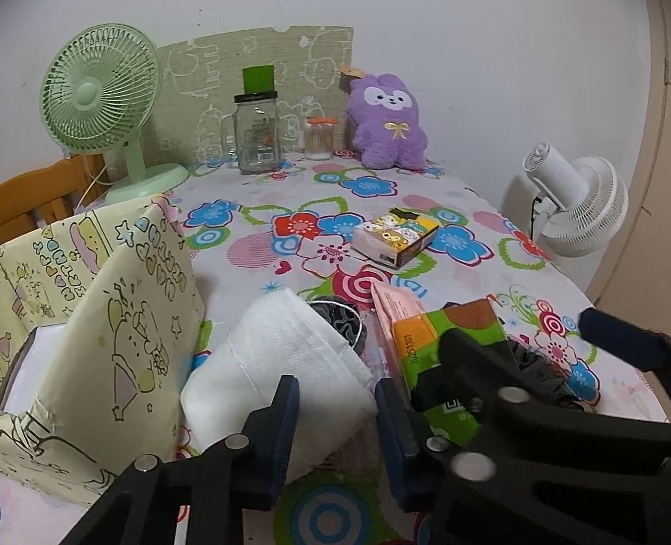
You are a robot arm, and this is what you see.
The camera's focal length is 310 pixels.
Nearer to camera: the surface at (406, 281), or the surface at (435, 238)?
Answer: The surface at (406, 281).
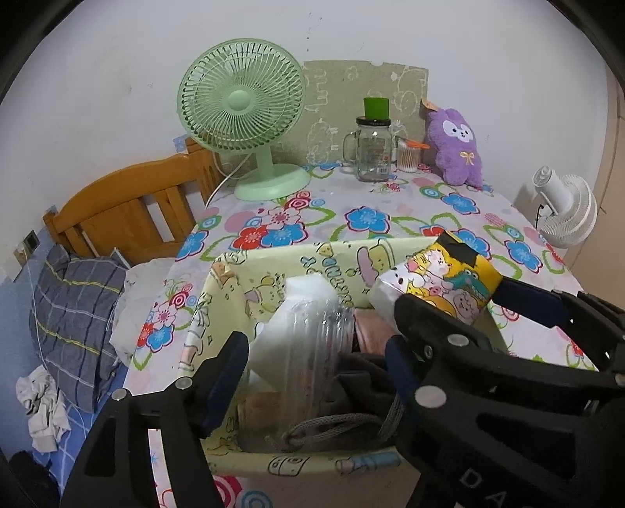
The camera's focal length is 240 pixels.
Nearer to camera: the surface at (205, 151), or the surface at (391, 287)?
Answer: The surface at (391, 287).
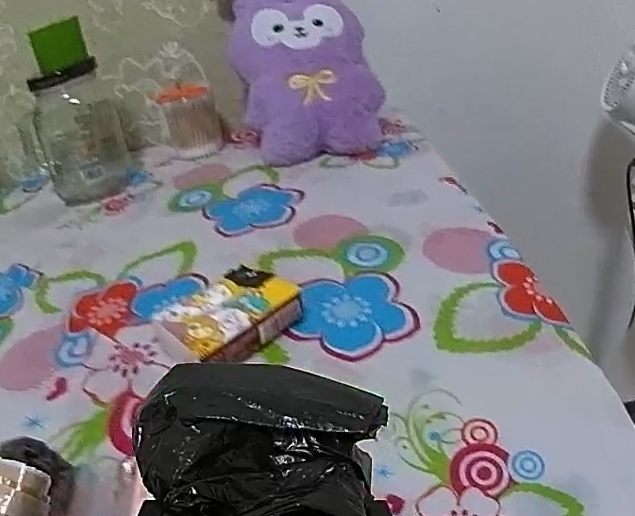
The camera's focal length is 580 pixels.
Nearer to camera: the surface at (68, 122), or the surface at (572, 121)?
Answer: The surface at (68, 122).
